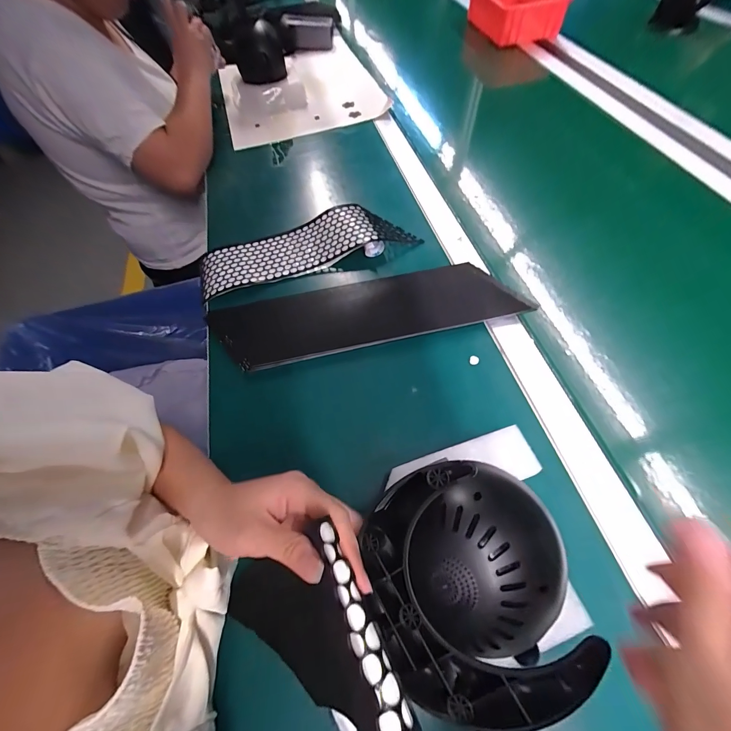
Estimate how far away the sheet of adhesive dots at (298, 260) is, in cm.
47.4
